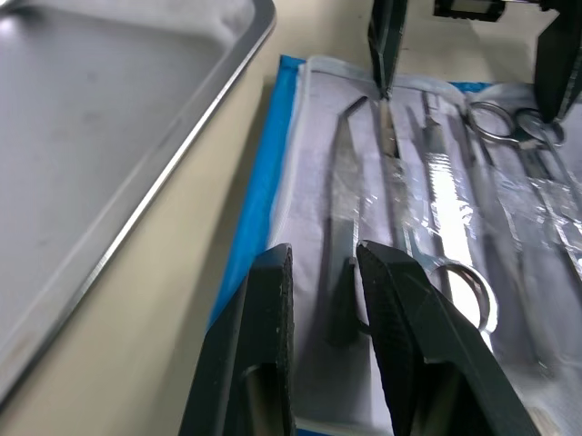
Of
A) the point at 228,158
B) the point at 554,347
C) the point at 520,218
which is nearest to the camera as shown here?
the point at 554,347

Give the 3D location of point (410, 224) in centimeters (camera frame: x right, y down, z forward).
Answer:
(4.2, 0.3, 12.3)

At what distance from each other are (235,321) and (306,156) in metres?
0.09

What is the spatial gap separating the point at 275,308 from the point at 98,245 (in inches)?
3.37

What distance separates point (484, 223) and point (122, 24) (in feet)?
0.78

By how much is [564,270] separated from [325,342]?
84mm

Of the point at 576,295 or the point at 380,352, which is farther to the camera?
the point at 576,295

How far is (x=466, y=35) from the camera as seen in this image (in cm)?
20.9

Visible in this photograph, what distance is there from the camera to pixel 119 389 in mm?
105

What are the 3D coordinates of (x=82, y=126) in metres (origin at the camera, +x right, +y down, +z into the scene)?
(-0.099, -0.043, 0.169)

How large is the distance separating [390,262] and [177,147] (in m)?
0.11

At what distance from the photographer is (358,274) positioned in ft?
0.35

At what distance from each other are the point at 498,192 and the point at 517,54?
11.7 centimetres

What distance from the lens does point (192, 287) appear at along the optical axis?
121 millimetres

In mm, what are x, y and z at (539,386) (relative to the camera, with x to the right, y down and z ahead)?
(68, 46, 96)

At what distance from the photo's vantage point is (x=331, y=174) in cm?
13.5

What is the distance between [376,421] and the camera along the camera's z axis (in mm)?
84

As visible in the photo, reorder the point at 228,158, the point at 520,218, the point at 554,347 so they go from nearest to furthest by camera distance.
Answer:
the point at 554,347 < the point at 520,218 < the point at 228,158

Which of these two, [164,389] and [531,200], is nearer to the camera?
[164,389]

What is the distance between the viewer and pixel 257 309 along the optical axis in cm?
6.8

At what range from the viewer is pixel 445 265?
0.374 feet

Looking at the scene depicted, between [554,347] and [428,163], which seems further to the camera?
[428,163]

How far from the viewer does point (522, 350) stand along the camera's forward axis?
0.332ft
